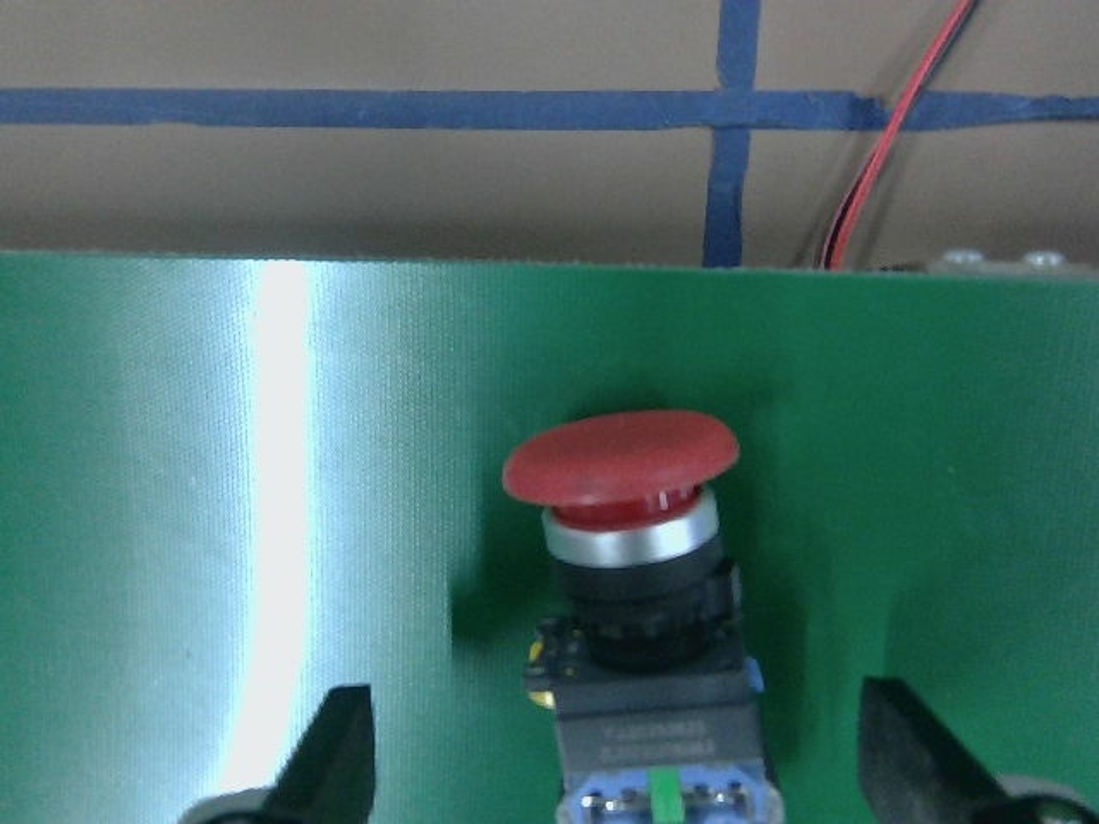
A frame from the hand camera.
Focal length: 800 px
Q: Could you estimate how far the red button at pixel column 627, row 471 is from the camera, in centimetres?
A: Approximately 13.4 cm.
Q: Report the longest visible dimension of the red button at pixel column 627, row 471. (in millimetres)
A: Probably 42 mm.
